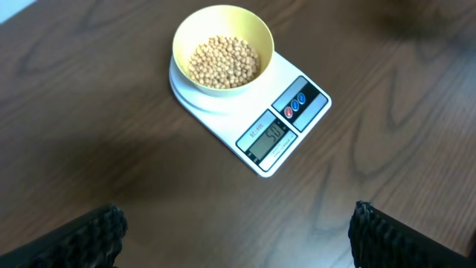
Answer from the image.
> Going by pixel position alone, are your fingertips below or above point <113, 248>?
above
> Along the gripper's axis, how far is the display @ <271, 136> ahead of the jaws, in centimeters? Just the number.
21.2
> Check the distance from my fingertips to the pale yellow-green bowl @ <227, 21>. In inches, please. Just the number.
11.3
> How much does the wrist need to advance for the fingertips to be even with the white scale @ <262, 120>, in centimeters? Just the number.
22.5
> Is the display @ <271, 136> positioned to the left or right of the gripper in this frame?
right
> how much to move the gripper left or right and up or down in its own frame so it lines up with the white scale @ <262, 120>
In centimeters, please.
right 3.0 and down 5.2
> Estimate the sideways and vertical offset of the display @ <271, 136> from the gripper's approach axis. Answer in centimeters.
right 4.2 and down 7.0
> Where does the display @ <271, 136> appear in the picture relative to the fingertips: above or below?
above
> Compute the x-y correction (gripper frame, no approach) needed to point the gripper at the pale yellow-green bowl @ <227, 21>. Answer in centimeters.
left 1.6 and up 6.6
